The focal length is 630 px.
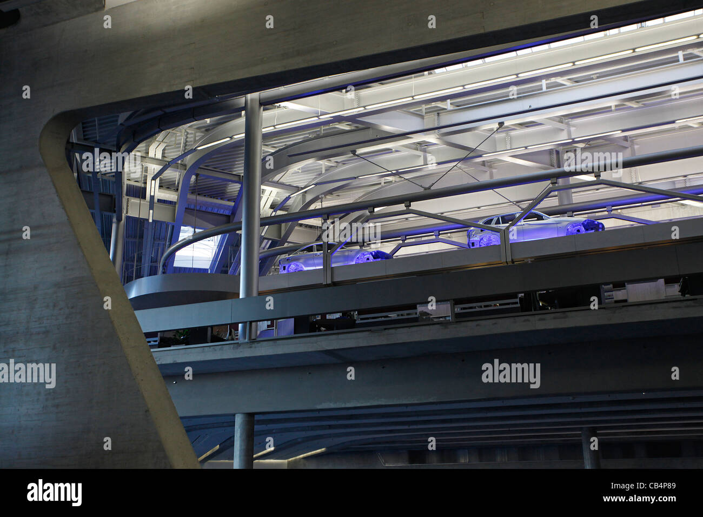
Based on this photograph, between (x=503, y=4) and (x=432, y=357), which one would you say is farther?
(x=432, y=357)

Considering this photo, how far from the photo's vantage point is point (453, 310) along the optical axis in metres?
11.5

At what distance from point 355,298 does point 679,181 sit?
70.3 feet

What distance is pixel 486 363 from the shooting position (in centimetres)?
1201

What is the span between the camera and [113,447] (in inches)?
253

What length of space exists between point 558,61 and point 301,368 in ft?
33.2

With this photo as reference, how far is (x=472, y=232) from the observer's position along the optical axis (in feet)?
73.9

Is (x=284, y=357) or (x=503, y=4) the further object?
(x=284, y=357)

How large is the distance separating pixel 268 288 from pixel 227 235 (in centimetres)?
1433

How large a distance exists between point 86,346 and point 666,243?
37.1 ft

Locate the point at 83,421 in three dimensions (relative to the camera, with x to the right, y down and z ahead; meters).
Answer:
(-2.80, 1.70, 6.58)

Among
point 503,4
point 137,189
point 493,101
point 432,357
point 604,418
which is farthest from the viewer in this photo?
point 137,189

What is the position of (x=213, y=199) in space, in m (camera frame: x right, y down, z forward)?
(-6.20, -2.66, 28.30)

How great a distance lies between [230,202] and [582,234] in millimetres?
18874

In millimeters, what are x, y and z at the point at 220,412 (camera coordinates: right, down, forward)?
(-2896, 3410, 13930)

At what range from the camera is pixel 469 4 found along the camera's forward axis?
21.3 ft

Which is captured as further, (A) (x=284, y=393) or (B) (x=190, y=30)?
(A) (x=284, y=393)

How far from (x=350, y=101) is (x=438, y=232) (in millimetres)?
12651

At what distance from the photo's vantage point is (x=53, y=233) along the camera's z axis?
7223 millimetres

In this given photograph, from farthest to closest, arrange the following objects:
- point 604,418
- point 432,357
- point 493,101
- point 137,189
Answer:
point 137,189
point 493,101
point 604,418
point 432,357

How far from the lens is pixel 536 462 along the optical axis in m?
21.3

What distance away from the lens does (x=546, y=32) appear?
21.2 feet

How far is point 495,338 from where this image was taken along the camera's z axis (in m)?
11.2
